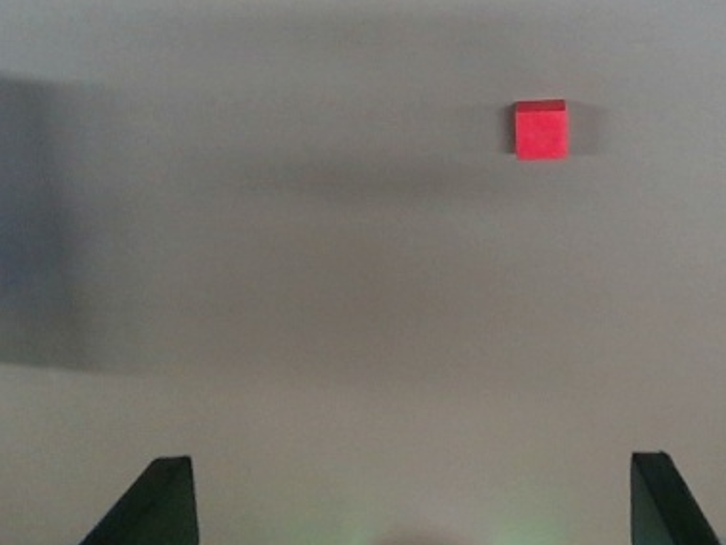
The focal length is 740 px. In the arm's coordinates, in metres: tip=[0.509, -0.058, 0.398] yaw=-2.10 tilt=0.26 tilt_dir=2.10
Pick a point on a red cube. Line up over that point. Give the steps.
Red cube: pixel (541, 121)
Spot straight below the gripper: (513, 93)
Gap right in the image: about 0.021 m
Gap up in the image: about -0.012 m
Image right, in the arm's axes = (cos(yaw), sin(yaw)) = (cos(-2.10), sin(-2.10)) = (-0.505, -0.863)
Image up, in the arm's axes = (-sin(yaw), cos(yaw)) = (0.863, -0.505)
Move = gap right * image right + gap up * image up = 0.021 * (-0.505, -0.863) + (-0.012) * (0.863, -0.505) = (-0.021, -0.012) m
Goal = tip + move = (0.509, -0.058) + (-0.021, -0.012) = (0.488, -0.070) m
Length of the move = sqrt((-0.021)^2 + (-0.012)^2) = 0.024 m
Lined up before the move (within 0.02 m)? 0.024 >= 0.02, so no
